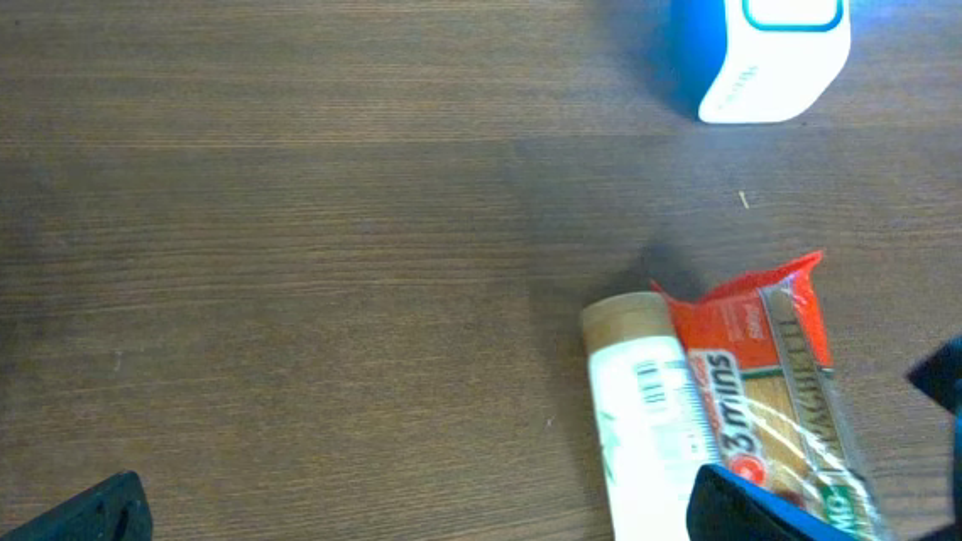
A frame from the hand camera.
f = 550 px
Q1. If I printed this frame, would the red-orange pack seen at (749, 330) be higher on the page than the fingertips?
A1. Yes

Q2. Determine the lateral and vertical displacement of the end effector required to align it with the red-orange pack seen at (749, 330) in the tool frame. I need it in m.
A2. Right 0.173 m, down 0.067 m

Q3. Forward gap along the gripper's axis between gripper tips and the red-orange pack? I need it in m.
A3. ~0.183 m

